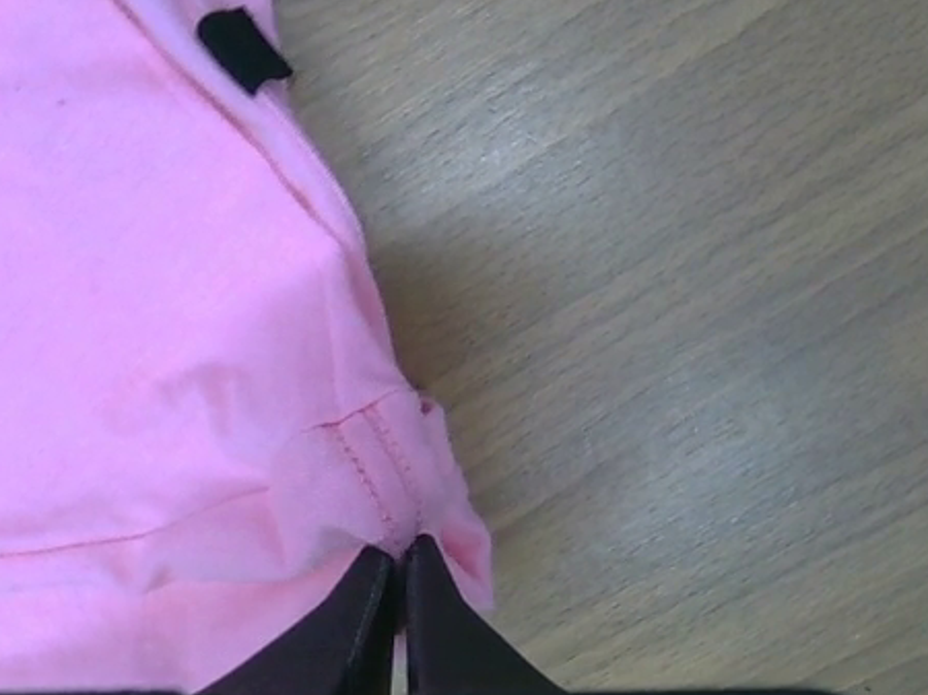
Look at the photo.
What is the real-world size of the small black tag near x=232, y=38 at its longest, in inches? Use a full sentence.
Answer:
Lengthwise, the small black tag near x=232, y=38 comes in at around 0.7 inches.
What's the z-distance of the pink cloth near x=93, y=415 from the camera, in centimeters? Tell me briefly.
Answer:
The depth of the pink cloth near x=93, y=415 is 18.3 centimeters.
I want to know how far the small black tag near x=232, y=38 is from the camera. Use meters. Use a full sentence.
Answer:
The distance from the camera to the small black tag near x=232, y=38 is 0.164 meters.
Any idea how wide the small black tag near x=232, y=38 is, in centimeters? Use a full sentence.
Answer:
To fit around the small black tag near x=232, y=38, the fingers should spread 1.1 centimeters.
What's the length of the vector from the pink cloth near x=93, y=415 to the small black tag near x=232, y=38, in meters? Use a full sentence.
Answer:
The real-world distance between the pink cloth near x=93, y=415 and the small black tag near x=232, y=38 is approximately 0.087 meters.
